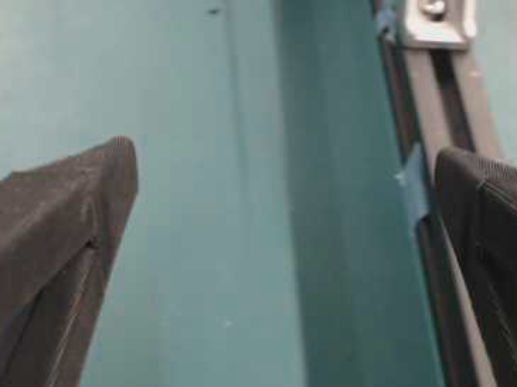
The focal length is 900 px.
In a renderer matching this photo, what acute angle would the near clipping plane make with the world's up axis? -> 53 deg
